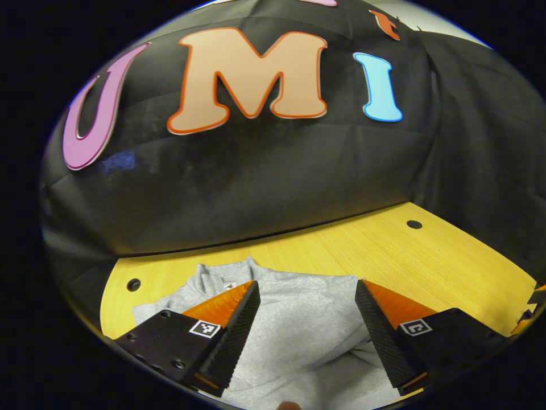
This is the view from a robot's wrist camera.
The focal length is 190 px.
Depth of the surface at x=190, y=233 from the viewer?

0.393 m

Please report the distance between the lens and the surface at x=397, y=285.

0.255 m

From this vantage point, how far off is the surface at x=207, y=176?

0.343 m

Please estimate how far the surface at x=397, y=285 lies from the surface at x=238, y=139.

0.441 m

Give me the range from the camera to the surface at x=428, y=151.

0.466 m

Could you tell me how far apart the surface at x=309, y=212 and the surface at x=207, y=176 really are?

0.258 m

